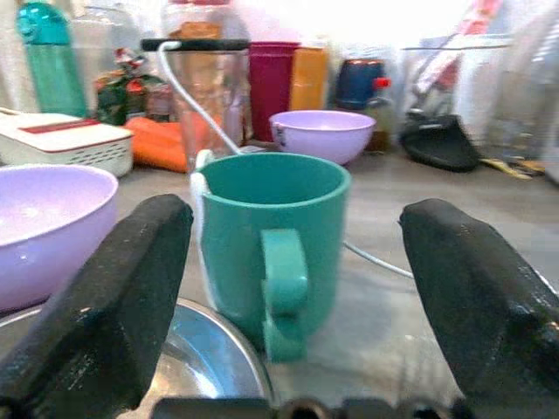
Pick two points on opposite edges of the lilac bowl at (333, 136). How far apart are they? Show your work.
True size ≈ 12.8 cm
Opposite edges: (272, 131), (369, 140)
Size in the image = √((369 − 272)² + (140 − 131)²) = 97 px
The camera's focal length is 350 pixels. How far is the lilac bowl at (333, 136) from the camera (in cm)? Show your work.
Depth = focal length × true size ÷ size in the image = 350 × 12.8 ÷ 97 = 46.2 cm
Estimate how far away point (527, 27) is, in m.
0.47
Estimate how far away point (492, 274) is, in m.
0.06
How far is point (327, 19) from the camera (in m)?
0.60
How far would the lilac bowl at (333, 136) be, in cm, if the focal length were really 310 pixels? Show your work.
Depth = focal length × true size ÷ size in the image = 310 × 12.8 ÷ 97 = 40.9 cm
